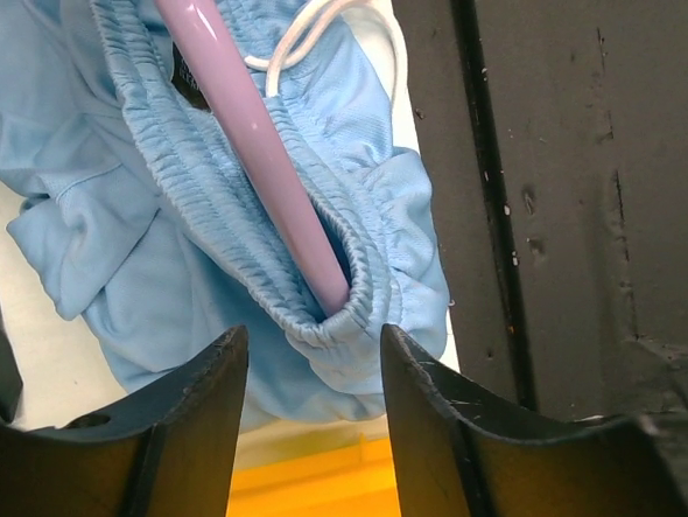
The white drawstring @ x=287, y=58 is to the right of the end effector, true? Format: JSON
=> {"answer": false}
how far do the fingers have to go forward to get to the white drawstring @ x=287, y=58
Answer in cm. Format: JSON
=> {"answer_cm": 16.3}
